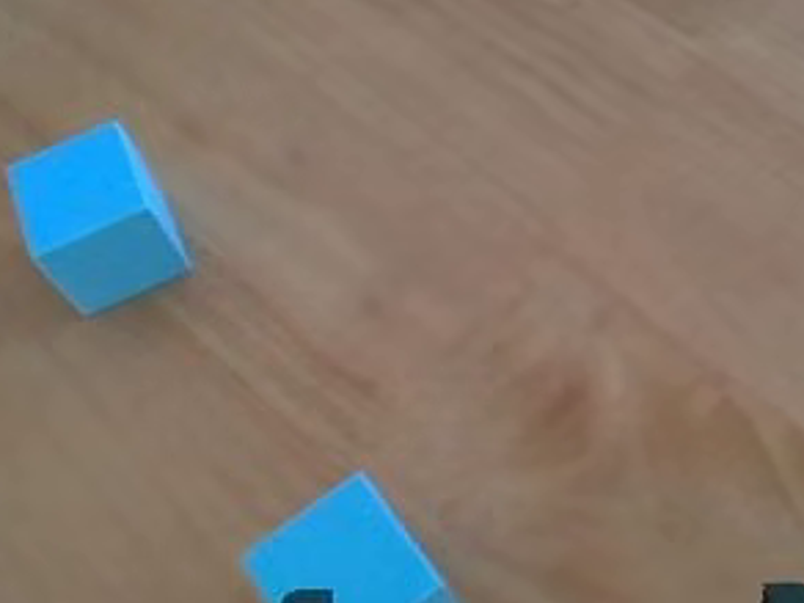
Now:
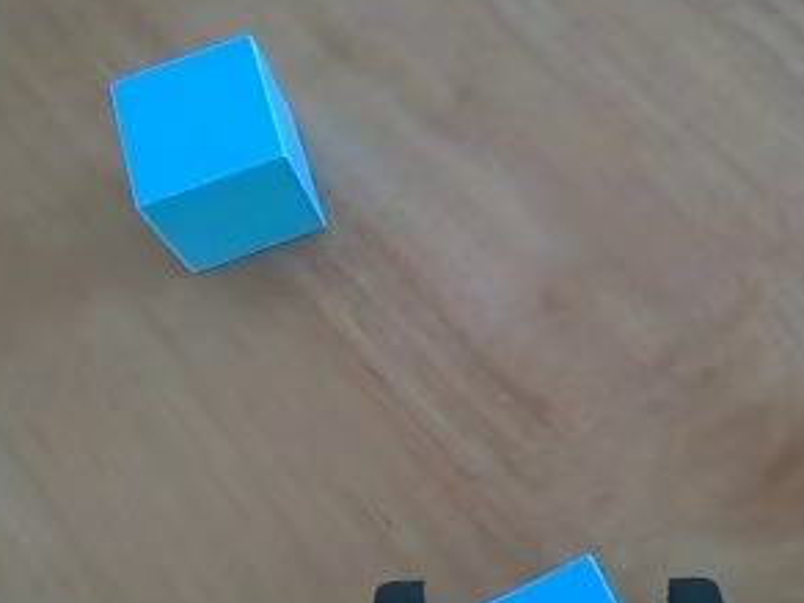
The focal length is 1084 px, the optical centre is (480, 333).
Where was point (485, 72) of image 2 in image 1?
[312, 139]
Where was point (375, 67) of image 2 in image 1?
[224, 143]
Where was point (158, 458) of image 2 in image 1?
[64, 463]
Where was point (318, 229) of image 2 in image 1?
[184, 272]
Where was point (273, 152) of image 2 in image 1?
[139, 205]
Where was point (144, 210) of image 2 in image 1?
[40, 263]
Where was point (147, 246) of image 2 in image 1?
[46, 300]
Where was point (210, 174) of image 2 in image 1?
[89, 228]
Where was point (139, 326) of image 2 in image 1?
[42, 363]
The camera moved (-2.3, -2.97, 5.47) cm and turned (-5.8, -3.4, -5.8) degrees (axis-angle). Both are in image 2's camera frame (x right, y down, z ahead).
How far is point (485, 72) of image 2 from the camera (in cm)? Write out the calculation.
Match in image 1: (312, 139)
Lens distortion: small
Corrected for the turn = (312, 139) rotated by (5.8, 3.4, 5.8) degrees = (400, 12)
Shift in x = 400 - 485 = -85 px
Pixels from centre = 400 - 480 = -80 px
Depth = (focal length · move right - pixels from centre · move ahead) / shift = (1084 · (-2.3) - (-80) · 5.47) / (-85) = (-2493.2 - (-437.6)) / (-85) = -2055.6 / (-85) = 24.2 cm
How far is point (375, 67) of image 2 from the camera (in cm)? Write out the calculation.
Match in image 1: (224, 143)
Lens distortion: small
Corrected for the turn = (224, 143) rotated by (5.8, 3.4, 5.8) degrees = (312, 8)
Shift in x = 312 - 375 = -63 px
Pixels from centre = 312 - 480 = -168 px
Depth = (focal length · move right - pixels from centre · move ahead) / shift = (1084 · (-2.3) - (-168) · 5.47) / (-63) = (-2493.2 - (-918.96)) / (-63) = -1574.24 / (-63) = 25.0 cm
